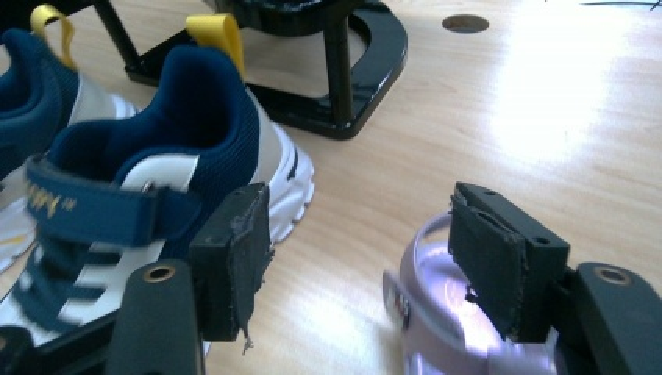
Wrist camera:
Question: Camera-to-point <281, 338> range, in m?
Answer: 0.172 metres.

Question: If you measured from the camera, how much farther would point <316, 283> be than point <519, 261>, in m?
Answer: That's about 0.118 metres.

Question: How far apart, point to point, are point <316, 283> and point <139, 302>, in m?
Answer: Approximately 0.140 metres.

